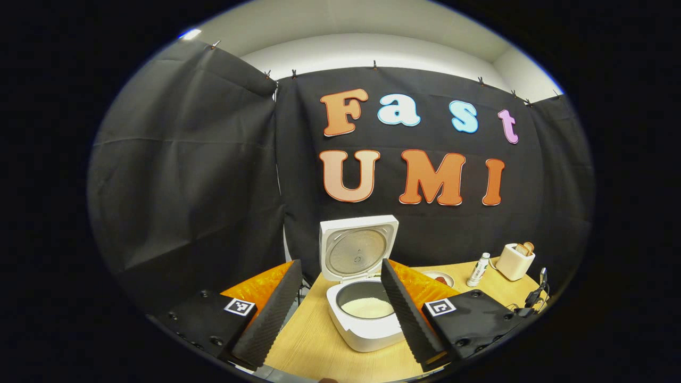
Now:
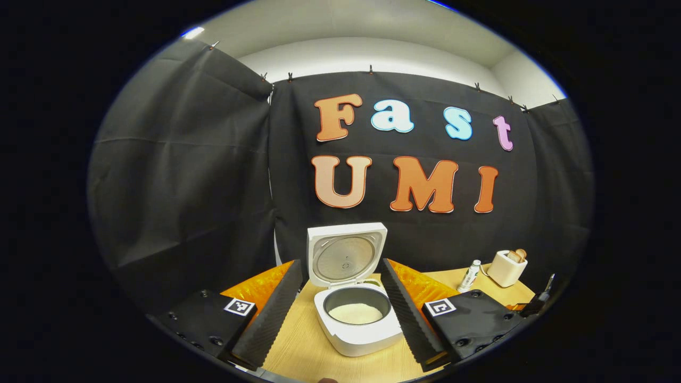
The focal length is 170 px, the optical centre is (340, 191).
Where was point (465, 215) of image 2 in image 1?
[474, 208]
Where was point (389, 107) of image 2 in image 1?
[395, 101]
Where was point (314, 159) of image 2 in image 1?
[322, 154]
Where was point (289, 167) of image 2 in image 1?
[297, 163]
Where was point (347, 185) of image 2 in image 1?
[355, 179]
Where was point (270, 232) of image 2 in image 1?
[279, 228]
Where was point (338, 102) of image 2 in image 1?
[343, 98]
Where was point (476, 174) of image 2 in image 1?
[483, 167]
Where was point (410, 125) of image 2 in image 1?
[417, 119]
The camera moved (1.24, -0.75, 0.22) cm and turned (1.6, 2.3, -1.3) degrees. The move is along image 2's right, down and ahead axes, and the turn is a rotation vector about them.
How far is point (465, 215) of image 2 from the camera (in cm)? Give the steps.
Match in image 1: (474, 208)
Lens distortion: too large to triangulate
Depth ≈ 74.5 cm
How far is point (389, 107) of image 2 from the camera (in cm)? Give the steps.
Match in image 1: (395, 101)
Lens distortion: too large to triangulate
Depth ≈ 78.0 cm
